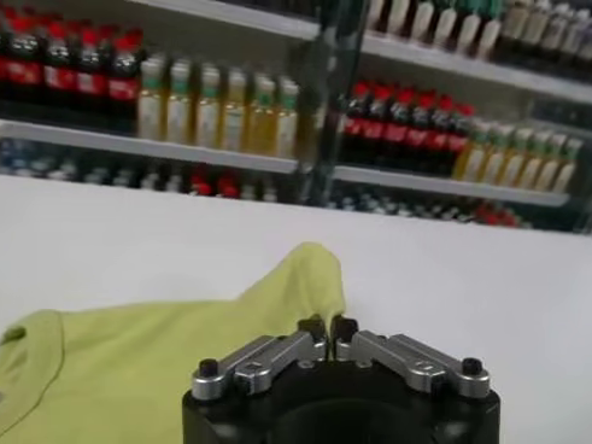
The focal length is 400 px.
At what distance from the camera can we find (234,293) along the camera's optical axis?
40.2 cm

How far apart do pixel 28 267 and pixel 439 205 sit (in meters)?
1.354

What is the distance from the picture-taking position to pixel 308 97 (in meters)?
1.072

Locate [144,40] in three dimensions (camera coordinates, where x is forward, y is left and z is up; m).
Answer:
(1.191, 0.451, 0.538)

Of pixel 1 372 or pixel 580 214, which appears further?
pixel 580 214

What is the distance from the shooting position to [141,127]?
1.032 meters

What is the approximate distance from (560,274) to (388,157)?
674 mm

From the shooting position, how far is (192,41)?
3.995ft

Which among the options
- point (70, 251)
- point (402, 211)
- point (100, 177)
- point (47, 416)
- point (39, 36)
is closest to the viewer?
point (47, 416)

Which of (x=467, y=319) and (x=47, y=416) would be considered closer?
(x=47, y=416)

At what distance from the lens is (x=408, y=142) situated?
1191 mm

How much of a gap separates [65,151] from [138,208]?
82.0cm

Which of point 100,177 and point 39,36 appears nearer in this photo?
point 39,36

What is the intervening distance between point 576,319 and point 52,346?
1.885 feet

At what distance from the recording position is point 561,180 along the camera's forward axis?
1.342m

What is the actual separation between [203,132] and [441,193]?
0.922 m

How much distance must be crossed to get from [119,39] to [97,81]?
0.399 ft

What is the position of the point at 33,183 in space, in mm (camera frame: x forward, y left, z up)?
(531, 349, 50)

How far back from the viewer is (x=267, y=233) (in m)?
0.535

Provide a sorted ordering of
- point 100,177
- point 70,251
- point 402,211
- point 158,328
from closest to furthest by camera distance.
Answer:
point 158,328 → point 70,251 → point 100,177 → point 402,211

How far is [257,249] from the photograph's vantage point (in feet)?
1.619

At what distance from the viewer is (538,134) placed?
1.277 metres

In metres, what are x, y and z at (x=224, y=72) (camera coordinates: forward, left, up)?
(1.094, 0.194, 0.406)
